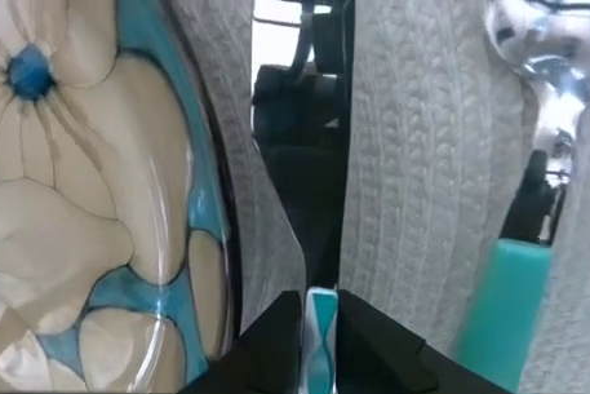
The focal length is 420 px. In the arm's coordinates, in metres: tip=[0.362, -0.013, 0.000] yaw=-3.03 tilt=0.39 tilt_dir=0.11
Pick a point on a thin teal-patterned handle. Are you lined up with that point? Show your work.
Thin teal-patterned handle: pixel (319, 375)
Going straight down, the gripper lands at: (313, 306)
Gap right in the picture ≈ 0.009 m
Gap up in the picture ≈ -0.002 m
Picture right, in the arm's axes = (cos(yaw), sin(yaw)) = (cos(-3.03), sin(-3.03)) = (-0.994, -0.111)
Picture up, in the arm's axes = (-sin(yaw), cos(yaw)) = (0.111, -0.994)
Move = gap right × picture right + gap up × picture up = 0.009 × (-0.994, -0.111) + (-0.002) × (0.111, -0.994) = (-0.009, 0.001) m
New position = tip + move = (0.362, -0.013) + (-0.009, 0.001) = (0.353, -0.012) m
Distance to move = √((-0.009)² + 0.001²) = 0.009 m
Lined up (within 0.02 m)? 0.009 < 0.02, so yes
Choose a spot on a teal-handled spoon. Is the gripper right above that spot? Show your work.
Teal-handled spoon: pixel (517, 291)
Going straight down, the gripper lands at: (313, 306)
Gap right in the picture ≈ 0.045 m
Gap up in the picture ≈ 0.014 m
Picture right, in the arm's axes = (cos(yaw), sin(yaw)) = (cos(-3.03), sin(-3.03)) = (-0.994, -0.111)
Picture up, in the arm's axes = (-sin(yaw), cos(yaw)) = (0.111, -0.994)
Move = gap right × picture right + gap up × picture up = 0.045 × (-0.994, -0.111) + 0.014 × (0.111, -0.994) = (-0.043, -0.019) m
New position = tip + move = (0.362, -0.013) + (-0.043, -0.019) = (0.319, -0.032) m
Distance to move = √((-0.043)² + (-0.019)²) = 0.047 m
Lined up (within 0.02 m)? 0.047 ≥ 0.02, so no
